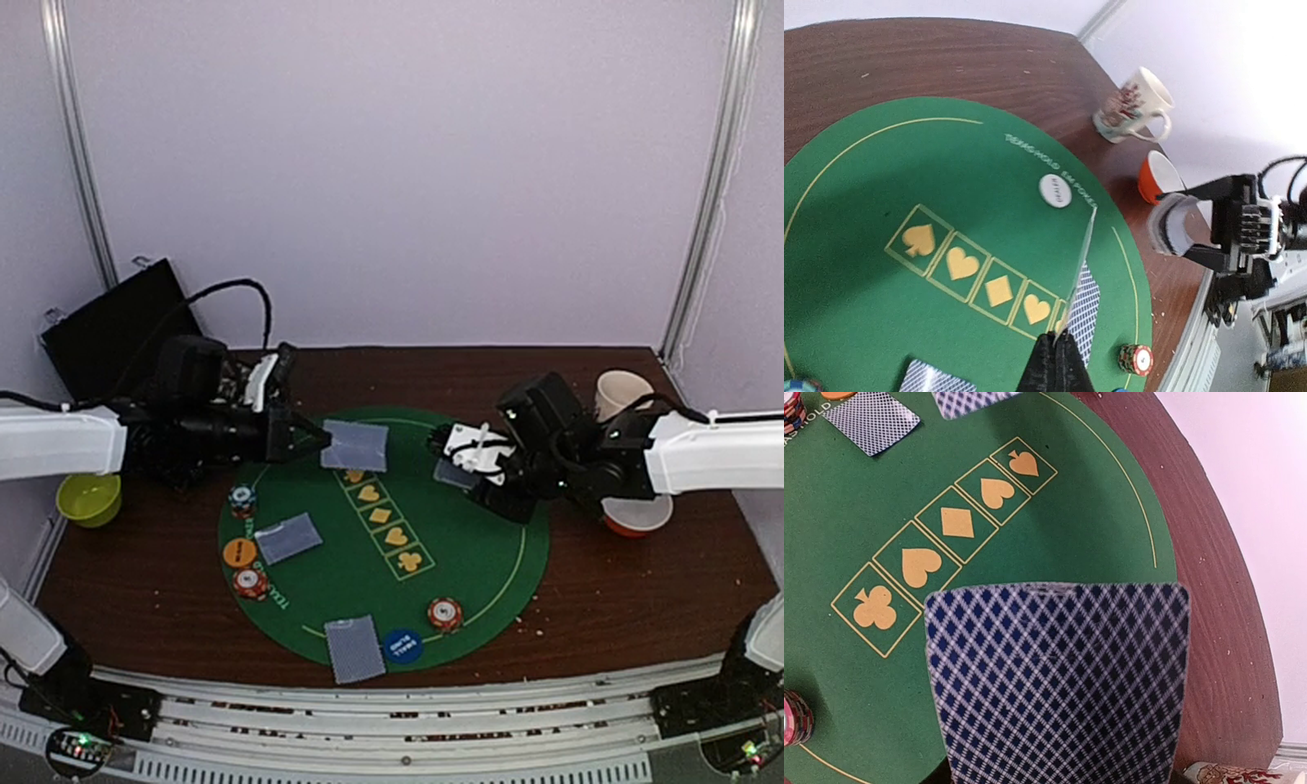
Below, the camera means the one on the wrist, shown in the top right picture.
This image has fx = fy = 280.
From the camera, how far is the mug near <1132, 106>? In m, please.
Approximately 0.440m.
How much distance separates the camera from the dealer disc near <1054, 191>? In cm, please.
Approximately 35.7cm.
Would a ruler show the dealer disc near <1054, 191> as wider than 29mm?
Yes.
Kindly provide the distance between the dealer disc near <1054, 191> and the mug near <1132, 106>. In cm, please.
Approximately 21.9cm.
